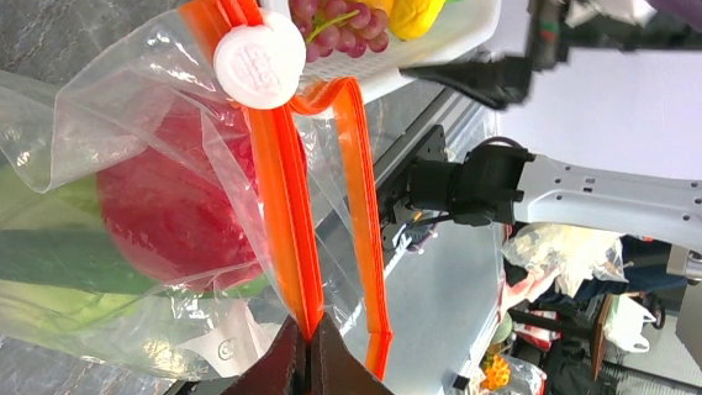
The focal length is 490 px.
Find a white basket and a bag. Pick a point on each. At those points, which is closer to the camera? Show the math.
White basket: at (468, 21), depth ≈ 48.7 cm
Bag: at (626, 317), depth ≈ 277.4 cm
Comparison: 48.7 < 277.4
Closer to the camera: white basket
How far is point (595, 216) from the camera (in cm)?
48.0
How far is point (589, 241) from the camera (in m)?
0.881
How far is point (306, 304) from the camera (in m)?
0.130
